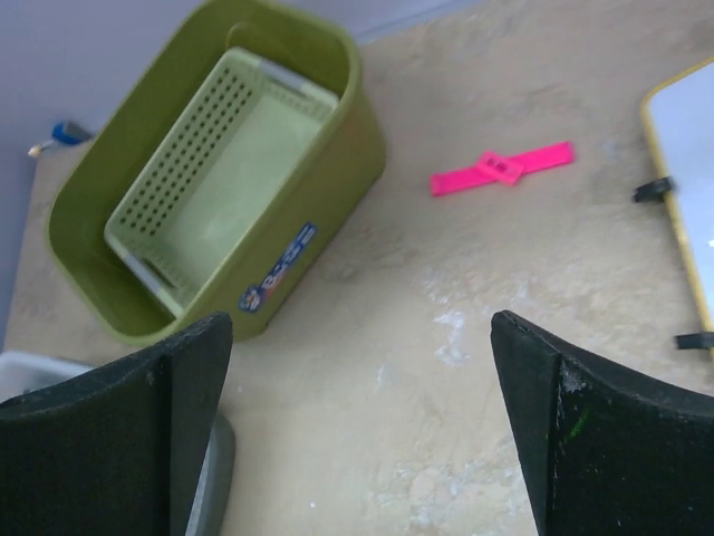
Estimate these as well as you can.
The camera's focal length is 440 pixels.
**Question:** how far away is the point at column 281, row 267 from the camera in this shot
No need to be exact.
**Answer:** 49cm

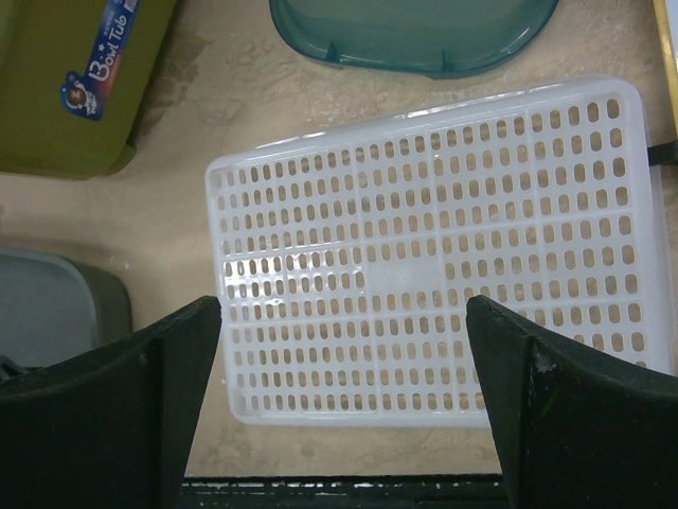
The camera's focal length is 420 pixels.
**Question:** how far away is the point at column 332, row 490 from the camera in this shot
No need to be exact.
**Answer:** 38cm

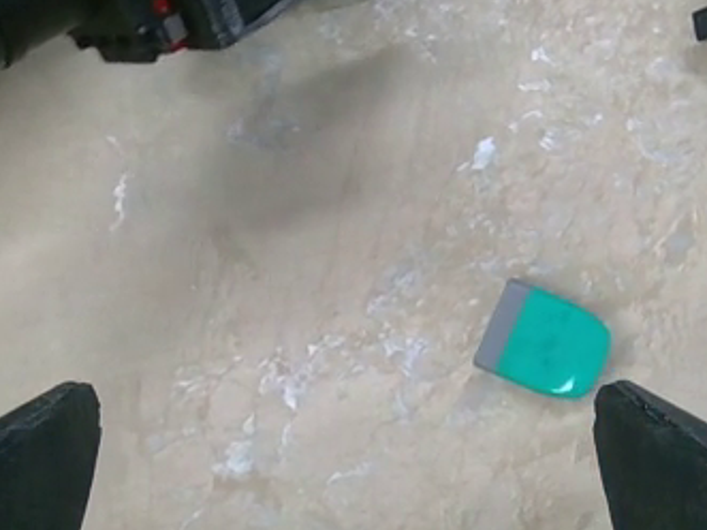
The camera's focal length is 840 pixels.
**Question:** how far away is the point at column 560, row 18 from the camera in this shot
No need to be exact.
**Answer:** 40cm

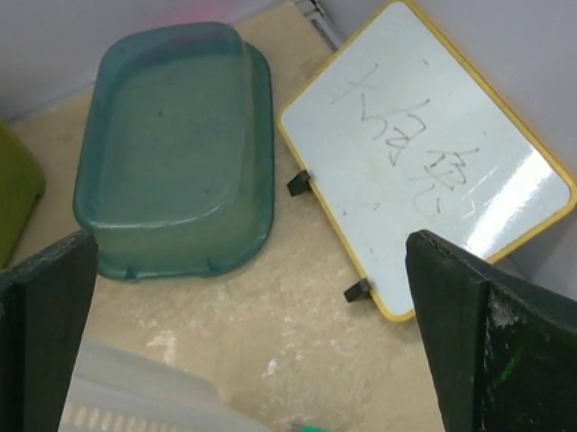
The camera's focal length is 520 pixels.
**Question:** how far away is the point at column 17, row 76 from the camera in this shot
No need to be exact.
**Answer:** 74cm

